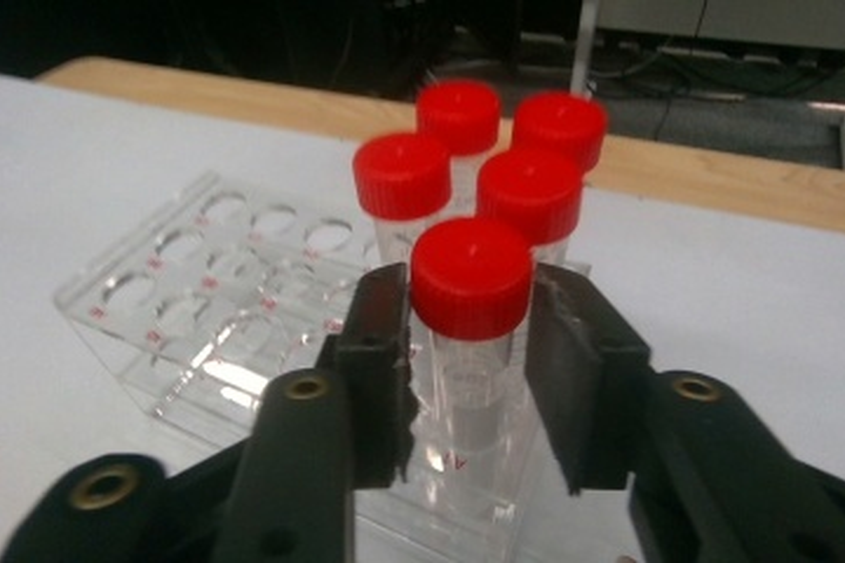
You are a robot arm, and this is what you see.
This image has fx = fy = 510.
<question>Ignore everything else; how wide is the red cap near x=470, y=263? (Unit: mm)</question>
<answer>18 mm</answer>
